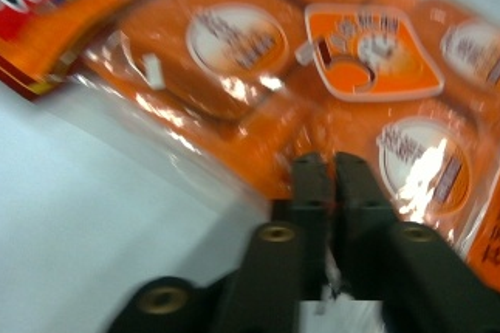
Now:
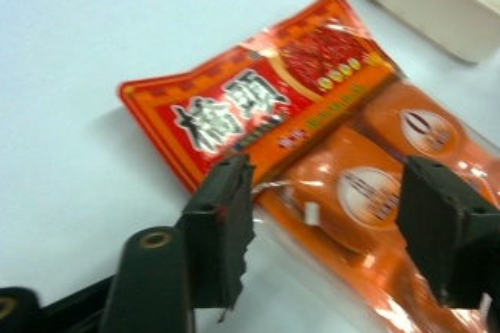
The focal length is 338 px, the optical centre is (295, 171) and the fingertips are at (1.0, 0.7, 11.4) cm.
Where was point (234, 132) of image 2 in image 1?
out of view
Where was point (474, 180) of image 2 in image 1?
[392, 22]
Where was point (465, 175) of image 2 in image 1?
[379, 16]
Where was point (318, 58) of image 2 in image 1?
out of view
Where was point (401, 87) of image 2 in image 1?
out of view
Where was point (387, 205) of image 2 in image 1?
[256, 50]
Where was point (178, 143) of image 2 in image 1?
out of view
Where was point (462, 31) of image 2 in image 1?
out of view
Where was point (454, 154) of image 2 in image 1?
out of view
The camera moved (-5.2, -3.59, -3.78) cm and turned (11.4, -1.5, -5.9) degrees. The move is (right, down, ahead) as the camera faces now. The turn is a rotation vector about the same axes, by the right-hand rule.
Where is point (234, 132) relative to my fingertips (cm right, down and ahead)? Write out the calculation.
In image 1: out of view, so can't triangulate
Depth by eye ≈ 18.3 cm
Right of the camera = (x − centre x) × depth ÷ focal length = (234 − 295) × 18.3 ÷ 338 = -3.3 cm
Down from the camera = (y − centre y) × depth ÷ focal length = (132 − 171) × 18.3 ÷ 338 = -2.1 cm
From the fingertips = (right, down, depth) − fingertips = (-3.3, -2.1, 18.3) − (1.0, 0.7, 11.4) = (-4.3, -2.8, 6.9) cm
Would closing now pinch that exact spot? no
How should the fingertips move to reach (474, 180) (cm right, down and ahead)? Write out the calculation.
In image 1: (392, 22)
Lens distortion: small
With the camera's turn undone = (392, 22) rotated by (-11.4, 1.5, 5.9) degrees = (406, 106)
Shift in y = 106 − 180 = -74 px
Pixels from centre = 106 − 171 = -65 px
Depth = (focal length × move down − pixels from centre × move ahead) ÷ shift = (338 × (-3.59) − (-65) × (-3.78)) ÷ (-74) = (-1213.42 − 245.7) ÷ (-74) = -1459.12 ÷ (-74) = 19.7 cm
Right of the camera = (x − centre x) × depth ÷ focal length = (474 − 295) × 19.7 ÷ 338 = 10.4 cm
Down from the camera = (y − centre y) × depth ÷ focal length = (180 − 171) × 19.7 ÷ 338 = 0.5 cm
From the fingertips = (right, down, depth) − fingertips = (10.4, 0.5, 19.7) − (1.0, 0.7, 11.4) = (9.4, -0.2, 8.3) cm
Would closing now pinch that exact spot? no
